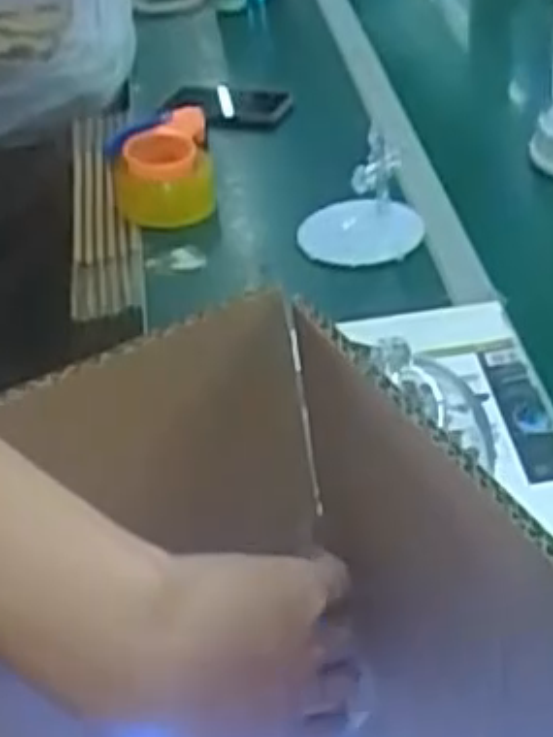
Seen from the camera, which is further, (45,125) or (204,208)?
(45,125)

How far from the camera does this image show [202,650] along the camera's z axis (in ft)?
1.021

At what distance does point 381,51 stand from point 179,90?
2.027 ft

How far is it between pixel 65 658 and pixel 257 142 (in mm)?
1157

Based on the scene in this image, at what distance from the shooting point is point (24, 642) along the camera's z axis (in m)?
0.301

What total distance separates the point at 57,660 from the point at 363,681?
0.200m

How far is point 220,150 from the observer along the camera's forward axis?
4.550 feet

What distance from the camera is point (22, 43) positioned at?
1.672 meters

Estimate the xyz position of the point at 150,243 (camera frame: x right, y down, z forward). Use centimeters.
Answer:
(-13.6, -13.2, 121.7)

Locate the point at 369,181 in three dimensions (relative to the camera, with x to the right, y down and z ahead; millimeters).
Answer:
(97, -188, 1146)

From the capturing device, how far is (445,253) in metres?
1.163

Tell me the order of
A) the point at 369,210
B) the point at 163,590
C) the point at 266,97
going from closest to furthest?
the point at 163,590 → the point at 369,210 → the point at 266,97

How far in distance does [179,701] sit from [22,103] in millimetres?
1344

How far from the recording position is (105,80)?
5.327 feet

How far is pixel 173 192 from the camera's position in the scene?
121.4 cm

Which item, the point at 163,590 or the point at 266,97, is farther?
the point at 266,97

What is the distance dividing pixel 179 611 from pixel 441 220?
900mm

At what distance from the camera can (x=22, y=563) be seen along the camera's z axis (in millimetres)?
298

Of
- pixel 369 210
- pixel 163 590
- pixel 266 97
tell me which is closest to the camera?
pixel 163 590

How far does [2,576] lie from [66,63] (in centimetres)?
142.7

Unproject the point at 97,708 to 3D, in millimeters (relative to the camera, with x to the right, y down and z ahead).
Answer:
(-52, 99, 309)

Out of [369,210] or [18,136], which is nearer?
[369,210]

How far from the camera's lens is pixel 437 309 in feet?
3.473
